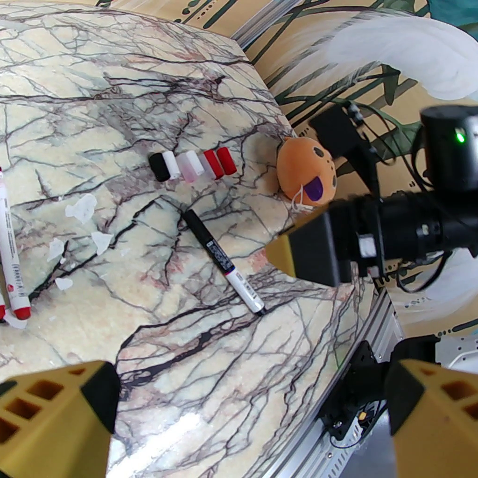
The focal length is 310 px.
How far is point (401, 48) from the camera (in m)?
0.53
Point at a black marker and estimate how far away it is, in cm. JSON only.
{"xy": [197, 226], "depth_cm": 33.3}
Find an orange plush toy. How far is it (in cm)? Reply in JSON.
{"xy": [306, 175], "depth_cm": 45.1}
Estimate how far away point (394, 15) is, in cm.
50.8
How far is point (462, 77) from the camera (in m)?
0.47
